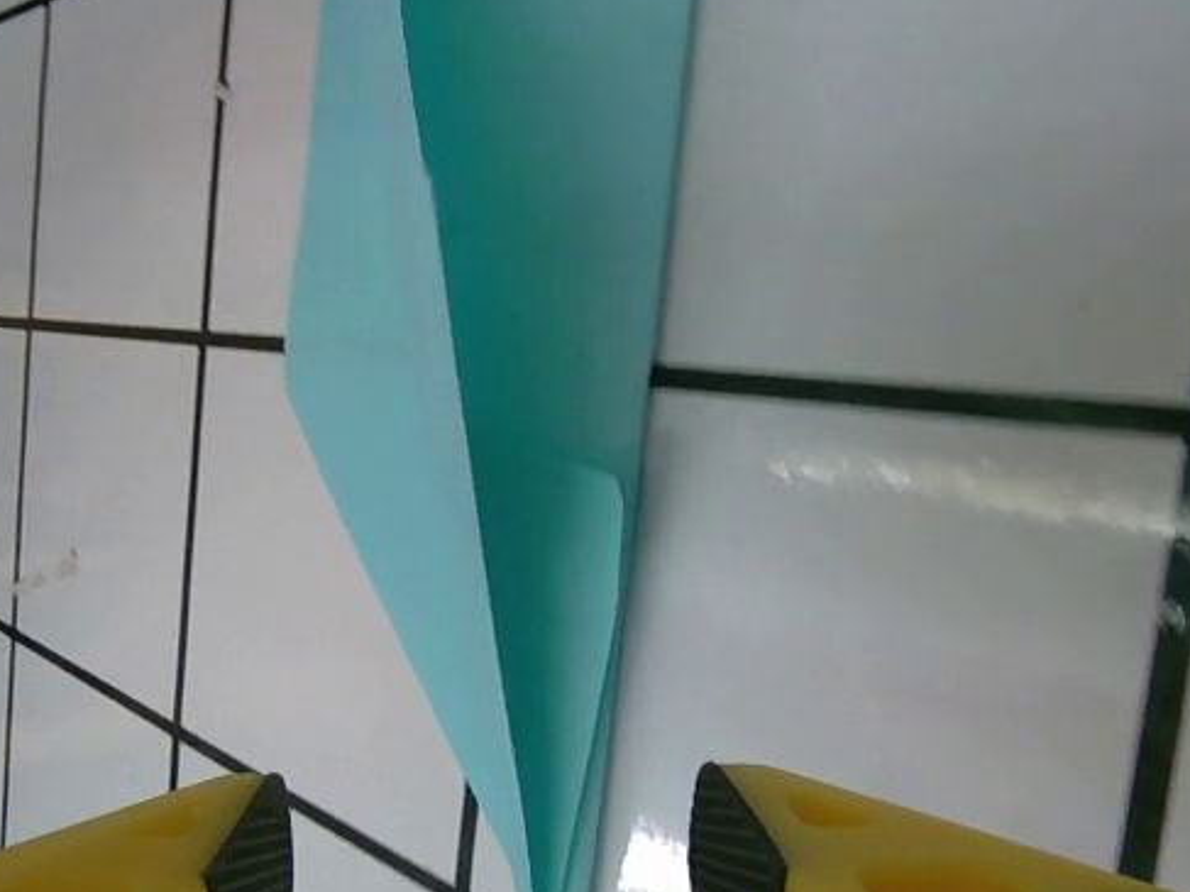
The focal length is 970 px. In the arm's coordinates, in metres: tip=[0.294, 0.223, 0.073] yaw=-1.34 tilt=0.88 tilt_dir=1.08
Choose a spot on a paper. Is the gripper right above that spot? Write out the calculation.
Paper: at (507, 15)
Spot straight below the gripper: (778, 721)
Offset right in the image ≈ -0.043 m
Offset up in the image ≈ 0.119 m
Image right, in the arm's axes = (cos(yaw), sin(yaw)) = (cos(-1.34), sin(-1.34)) = (0.229, -0.973)
Image up, in the arm's axes = (-sin(yaw), cos(yaw)) = (0.973, 0.229)
Move = offset right * image right + offset up * image up = -0.043 * (0.229, -0.973) + 0.119 * (0.973, 0.229) = (0.106, 0.069) m
Target = tip + move = (0.294, 0.223) + (0.106, 0.069) = (0.400, 0.292) m
Distance to move = sqrt(0.106^2 + 0.069^2) = 0.126 m
Lined up (within 0.02 m)? 0.126 >= 0.02, so no
